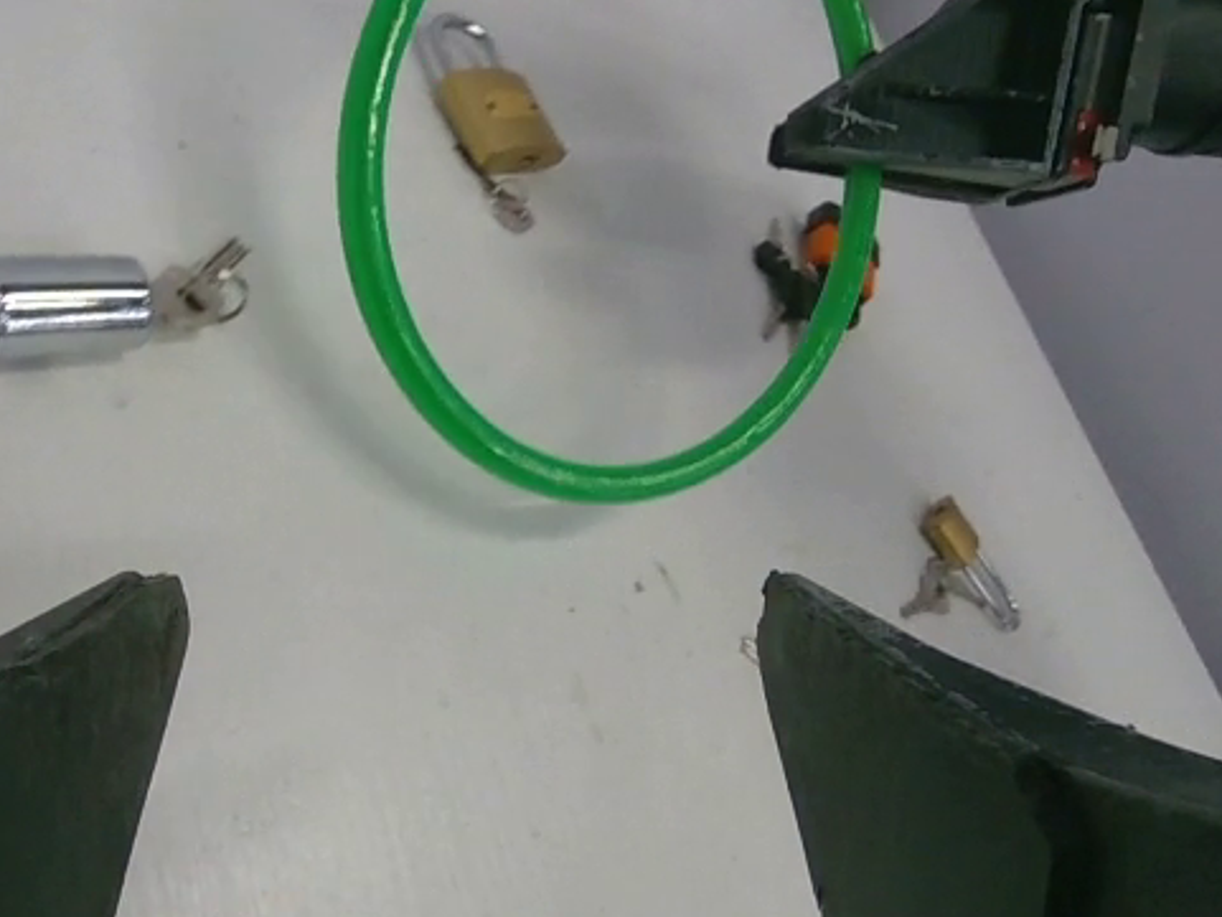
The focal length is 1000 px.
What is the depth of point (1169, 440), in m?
0.686
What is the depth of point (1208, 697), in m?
0.622
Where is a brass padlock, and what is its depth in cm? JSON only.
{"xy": [489, 102], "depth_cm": 39.3}
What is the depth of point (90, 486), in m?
0.247
